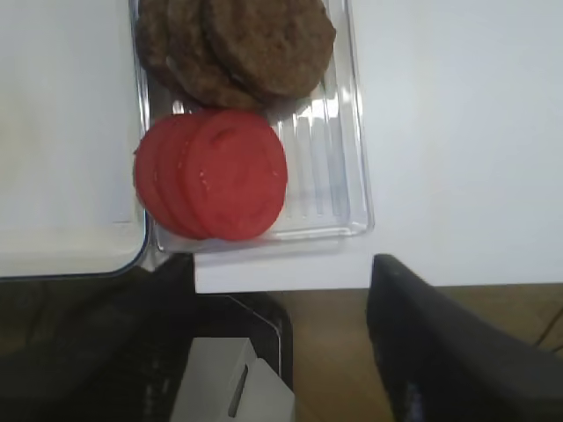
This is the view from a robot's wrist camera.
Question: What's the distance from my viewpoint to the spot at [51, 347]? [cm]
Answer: 7.0

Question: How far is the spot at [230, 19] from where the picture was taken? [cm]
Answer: 24.5

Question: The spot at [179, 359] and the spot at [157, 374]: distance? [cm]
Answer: 1.6

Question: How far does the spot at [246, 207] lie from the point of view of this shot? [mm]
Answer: 274

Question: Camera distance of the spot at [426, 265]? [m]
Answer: 0.304

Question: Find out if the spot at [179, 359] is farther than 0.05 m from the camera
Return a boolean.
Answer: true

